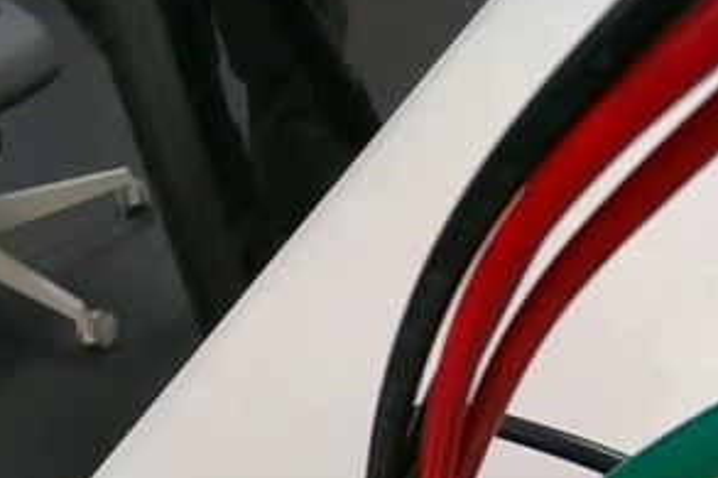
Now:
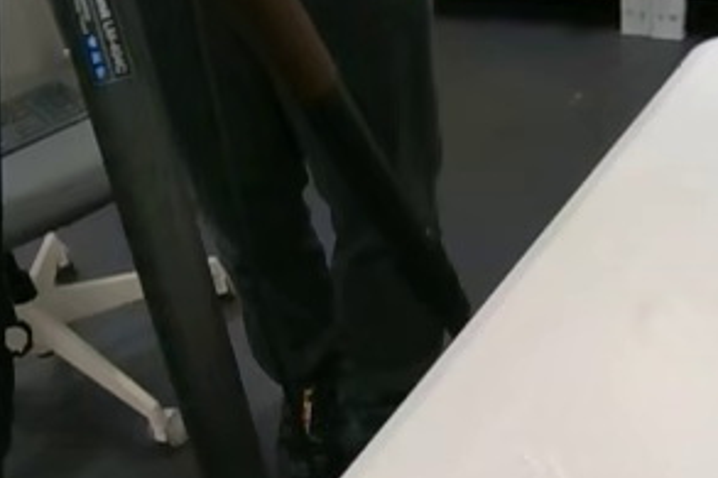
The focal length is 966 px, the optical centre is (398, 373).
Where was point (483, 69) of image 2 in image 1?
out of view
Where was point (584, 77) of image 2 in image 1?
out of view
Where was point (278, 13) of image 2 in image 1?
out of view
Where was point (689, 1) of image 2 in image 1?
out of view
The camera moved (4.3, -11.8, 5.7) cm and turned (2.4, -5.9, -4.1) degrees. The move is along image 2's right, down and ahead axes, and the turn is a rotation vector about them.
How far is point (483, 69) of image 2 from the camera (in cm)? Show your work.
Same point in image 1: out of view, so can't triangulate
Estimated depth ≈ 242.6 cm
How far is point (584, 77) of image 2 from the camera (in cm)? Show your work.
Same point in image 1: out of view, so can't triangulate
Estimated depth ≈ 231.0 cm
